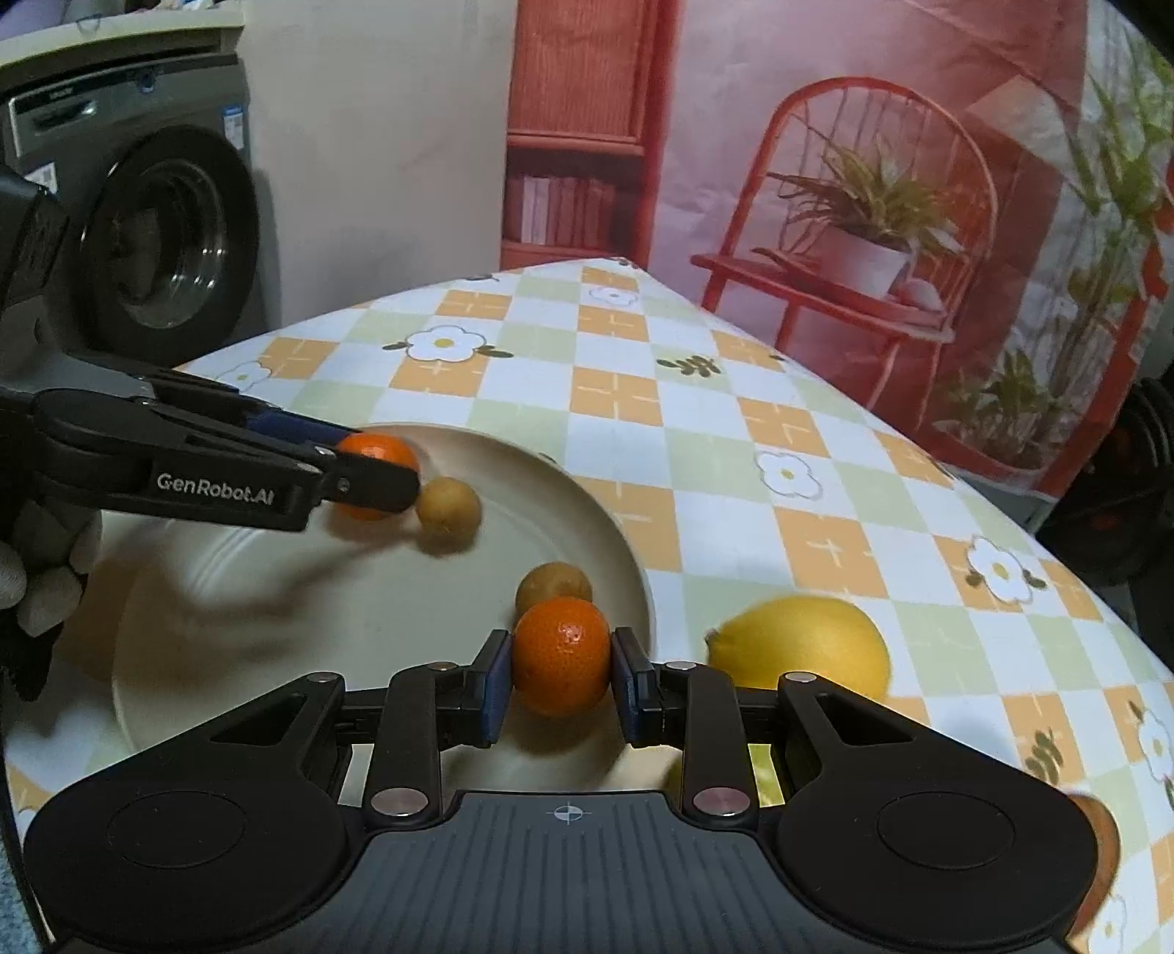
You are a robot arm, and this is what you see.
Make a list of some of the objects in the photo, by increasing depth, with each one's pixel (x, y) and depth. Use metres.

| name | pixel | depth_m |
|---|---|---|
| yellow lemon | [832, 638] | 0.150 |
| beige round plate | [214, 620] | 0.179 |
| small brown fruit | [545, 582] | 0.184 |
| small brown fruit | [449, 511] | 0.210 |
| red wooden chair | [856, 113] | 0.505 |
| red bookshelf | [591, 78] | 0.539 |
| potted green plant | [875, 216] | 0.601 |
| potted green plant | [991, 430] | 0.783 |

